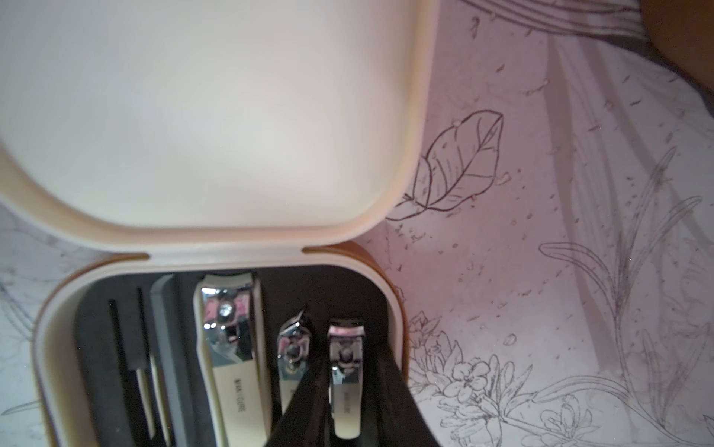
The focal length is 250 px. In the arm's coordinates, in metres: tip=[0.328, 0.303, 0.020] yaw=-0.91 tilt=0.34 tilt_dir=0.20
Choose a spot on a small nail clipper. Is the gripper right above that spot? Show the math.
Small nail clipper: at (346, 381)
Spot straight below the gripper: (353, 361)
Gap right in the image: about -0.004 m
Gap up in the image: about 0.001 m
Image right, in the arm's axes = (cos(yaw), sin(yaw)) = (cos(-0.91), sin(-0.91)) = (0.614, -0.790)
Image up, in the arm's axes = (-sin(yaw), cos(yaw)) = (0.790, 0.614)
Move = gap right * image right + gap up * image up = -0.004 * (0.614, -0.790) + 0.001 * (0.790, 0.614) = (-0.002, 0.004) m
Target = tip + move = (0.328, 0.303) + (-0.002, 0.004) = (0.326, 0.307) m
Distance to move = sqrt((-0.002)^2 + 0.004^2) = 0.004 m
Lined up (within 0.02 m)? 0.004 < 0.02, so yes
